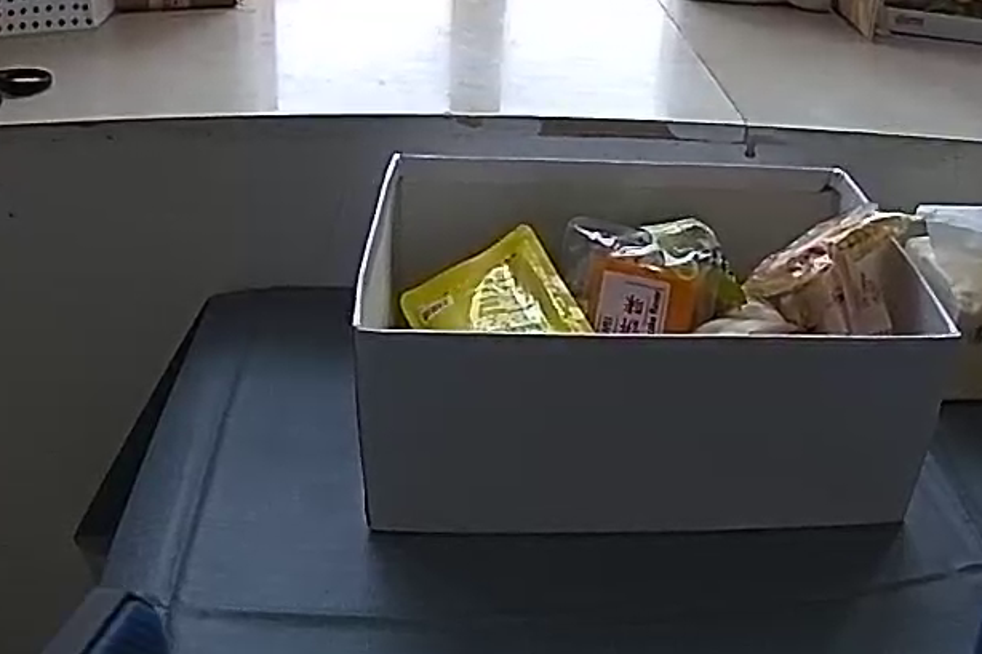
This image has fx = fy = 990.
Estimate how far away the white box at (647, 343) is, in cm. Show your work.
True span: about 28.2 cm
Endpoints: (354, 343), (960, 343)
Apparent span = 960 - 354 = 606 px
Distance from the camera = focal length * true span / apparent span = 990 * 28.2 / 606 = 46.1 cm
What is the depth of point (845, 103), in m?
0.718
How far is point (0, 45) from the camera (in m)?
0.764
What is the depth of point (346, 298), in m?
0.676
